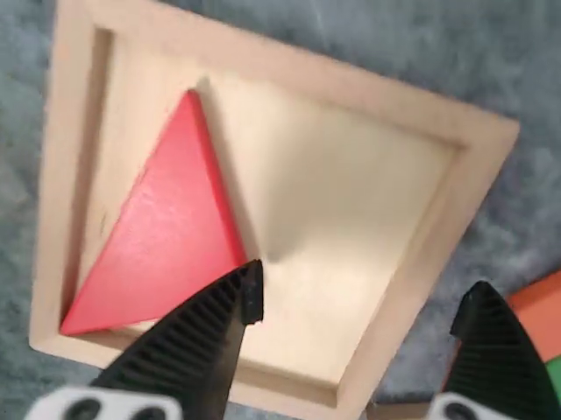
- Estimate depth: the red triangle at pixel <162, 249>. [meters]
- Somewhere near 0.129m.
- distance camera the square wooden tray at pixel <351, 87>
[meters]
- Around 0.103m.
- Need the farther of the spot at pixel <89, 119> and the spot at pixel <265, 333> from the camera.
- The spot at pixel <265, 333>, I'd say.
